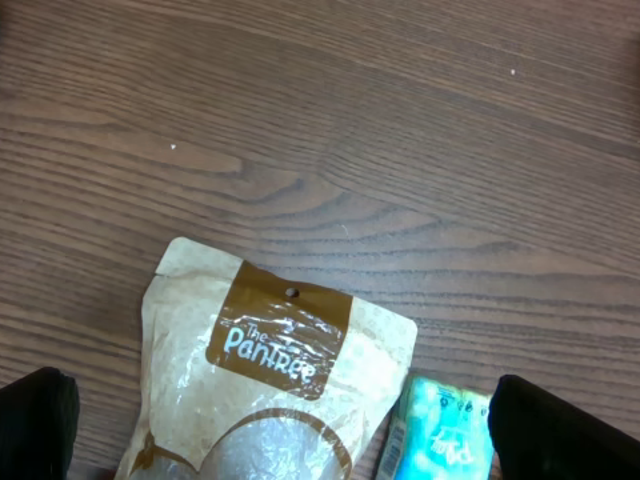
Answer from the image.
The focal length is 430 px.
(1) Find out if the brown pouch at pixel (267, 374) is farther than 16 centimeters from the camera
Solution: yes
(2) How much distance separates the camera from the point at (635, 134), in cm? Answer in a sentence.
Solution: The point at (635, 134) has a depth from the camera of 32.6 centimeters.
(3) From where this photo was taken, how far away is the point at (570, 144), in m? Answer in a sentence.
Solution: From where the picture was taken, the point at (570, 144) is about 0.315 meters away.
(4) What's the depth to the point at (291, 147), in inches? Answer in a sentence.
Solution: The camera is separated from the point at (291, 147) by 10.9 inches.
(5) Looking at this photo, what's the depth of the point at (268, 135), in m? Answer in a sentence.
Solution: Relative to the camera, the point at (268, 135) sits at a depth of 0.275 meters.
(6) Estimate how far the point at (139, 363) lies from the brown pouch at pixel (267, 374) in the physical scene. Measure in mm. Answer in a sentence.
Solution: The brown pouch at pixel (267, 374) and the point at (139, 363) are 76 millimeters apart.
